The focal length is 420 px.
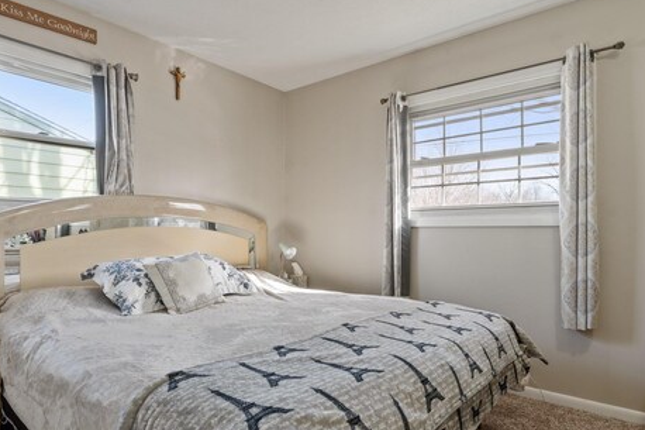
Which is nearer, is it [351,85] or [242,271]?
[242,271]

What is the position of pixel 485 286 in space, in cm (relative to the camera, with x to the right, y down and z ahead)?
(113, 51, 303)

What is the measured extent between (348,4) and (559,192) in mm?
1745

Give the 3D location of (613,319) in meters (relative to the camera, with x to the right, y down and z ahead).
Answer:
(1.70, 0.62, 2.60)

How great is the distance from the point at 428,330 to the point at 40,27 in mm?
2795

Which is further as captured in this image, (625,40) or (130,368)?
(625,40)

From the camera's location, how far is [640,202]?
100 inches

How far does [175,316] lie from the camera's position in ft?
7.09

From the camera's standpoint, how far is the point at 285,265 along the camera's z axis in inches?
159

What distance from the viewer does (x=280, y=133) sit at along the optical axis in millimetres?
4207

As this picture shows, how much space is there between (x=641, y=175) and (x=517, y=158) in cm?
69

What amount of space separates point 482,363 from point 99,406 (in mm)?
1475

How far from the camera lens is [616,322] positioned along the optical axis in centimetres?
259

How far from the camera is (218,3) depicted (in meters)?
2.66

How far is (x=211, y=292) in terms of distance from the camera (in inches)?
97.5

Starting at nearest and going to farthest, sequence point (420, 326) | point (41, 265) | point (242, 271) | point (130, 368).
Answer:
1. point (130, 368)
2. point (420, 326)
3. point (41, 265)
4. point (242, 271)

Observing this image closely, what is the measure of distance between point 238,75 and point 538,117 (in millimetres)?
2412

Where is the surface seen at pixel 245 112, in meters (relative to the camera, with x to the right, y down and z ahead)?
(-0.71, -0.93, 3.82)

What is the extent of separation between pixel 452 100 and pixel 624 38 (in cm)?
101

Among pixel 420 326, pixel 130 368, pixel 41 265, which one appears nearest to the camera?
pixel 130 368

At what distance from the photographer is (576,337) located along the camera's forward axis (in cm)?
271

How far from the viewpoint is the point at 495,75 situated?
3035 millimetres

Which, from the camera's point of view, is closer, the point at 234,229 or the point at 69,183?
the point at 69,183
